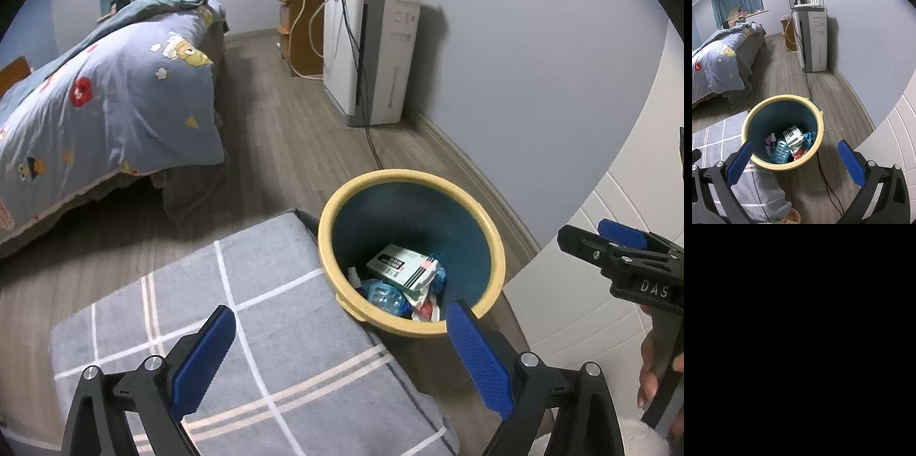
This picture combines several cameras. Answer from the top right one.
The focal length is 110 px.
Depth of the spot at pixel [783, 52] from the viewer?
133.4cm

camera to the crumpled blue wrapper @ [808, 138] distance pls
41.4cm

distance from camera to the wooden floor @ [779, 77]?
91.8cm

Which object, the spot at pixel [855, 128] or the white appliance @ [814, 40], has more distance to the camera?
The white appliance @ [814, 40]

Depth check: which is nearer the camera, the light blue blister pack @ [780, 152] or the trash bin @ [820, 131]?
The trash bin

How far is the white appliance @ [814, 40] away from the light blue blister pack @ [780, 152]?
81.4cm

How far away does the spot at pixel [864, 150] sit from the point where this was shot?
36.4cm

